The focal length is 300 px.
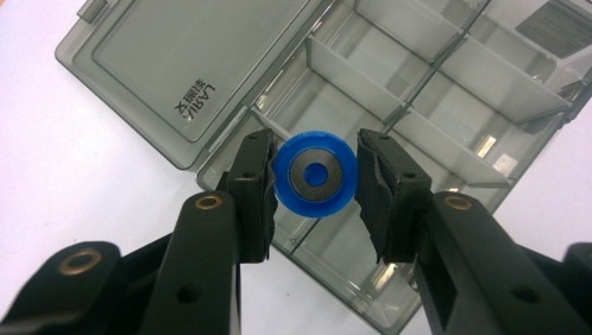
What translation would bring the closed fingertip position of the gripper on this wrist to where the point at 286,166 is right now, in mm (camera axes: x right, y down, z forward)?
(-8, 4, -14)

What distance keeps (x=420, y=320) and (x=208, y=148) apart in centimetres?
16.3

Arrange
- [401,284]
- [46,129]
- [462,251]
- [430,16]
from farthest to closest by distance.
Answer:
[46,129] → [401,284] → [430,16] → [462,251]

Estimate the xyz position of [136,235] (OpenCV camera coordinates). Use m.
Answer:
(-0.106, 0.045, 0.200)

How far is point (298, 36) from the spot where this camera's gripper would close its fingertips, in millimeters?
87

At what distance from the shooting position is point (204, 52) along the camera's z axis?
195 millimetres

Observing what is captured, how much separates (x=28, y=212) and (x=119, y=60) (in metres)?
0.121

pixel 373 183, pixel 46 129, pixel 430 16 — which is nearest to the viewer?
pixel 373 183

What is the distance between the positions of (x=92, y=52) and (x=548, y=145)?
0.304 m

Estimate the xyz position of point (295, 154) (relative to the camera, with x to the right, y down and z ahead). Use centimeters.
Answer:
(0.0, -0.4, 9.3)

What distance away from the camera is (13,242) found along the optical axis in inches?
8.03

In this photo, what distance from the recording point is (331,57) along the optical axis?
0.163m

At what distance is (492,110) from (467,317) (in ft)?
0.576

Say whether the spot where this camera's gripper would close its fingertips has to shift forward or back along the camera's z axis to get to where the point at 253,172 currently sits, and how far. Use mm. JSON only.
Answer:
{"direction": "back", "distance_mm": 29}

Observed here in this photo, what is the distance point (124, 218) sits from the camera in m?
0.201

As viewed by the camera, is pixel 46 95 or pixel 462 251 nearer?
pixel 462 251

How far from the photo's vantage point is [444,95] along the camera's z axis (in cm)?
19.3

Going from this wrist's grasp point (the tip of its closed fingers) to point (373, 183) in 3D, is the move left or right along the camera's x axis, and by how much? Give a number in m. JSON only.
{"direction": "right", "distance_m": 0.018}

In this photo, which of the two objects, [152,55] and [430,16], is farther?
[152,55]

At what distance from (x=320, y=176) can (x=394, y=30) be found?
0.465 ft

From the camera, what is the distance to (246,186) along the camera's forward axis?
0.076m

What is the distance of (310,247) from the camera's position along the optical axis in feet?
0.627

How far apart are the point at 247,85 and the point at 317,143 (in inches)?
4.18

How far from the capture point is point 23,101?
0.694ft

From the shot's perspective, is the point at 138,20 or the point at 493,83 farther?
the point at 138,20

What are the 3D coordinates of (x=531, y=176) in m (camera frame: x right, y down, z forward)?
(0.146, 0.005, 0.187)

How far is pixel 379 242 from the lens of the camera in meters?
0.086
